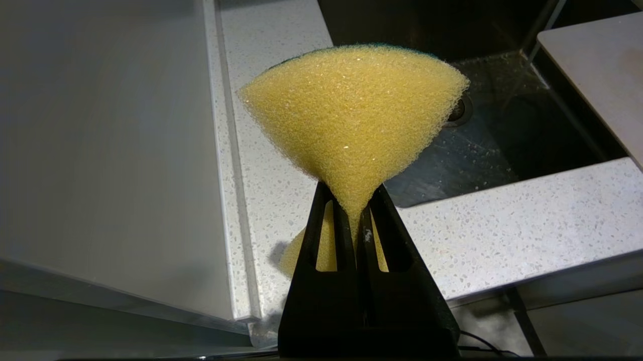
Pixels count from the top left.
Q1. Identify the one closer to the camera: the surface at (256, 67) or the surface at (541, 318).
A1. the surface at (256, 67)

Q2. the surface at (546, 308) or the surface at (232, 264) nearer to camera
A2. the surface at (232, 264)

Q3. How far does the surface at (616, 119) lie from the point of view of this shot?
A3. roughly 413 millimetres

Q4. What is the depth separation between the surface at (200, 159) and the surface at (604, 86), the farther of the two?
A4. roughly 158 millimetres

